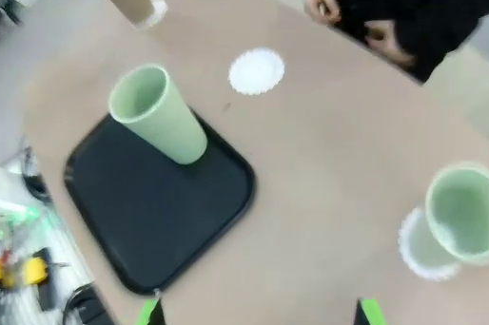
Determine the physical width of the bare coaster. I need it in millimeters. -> ~99 mm
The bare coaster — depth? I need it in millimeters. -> ~558 mm
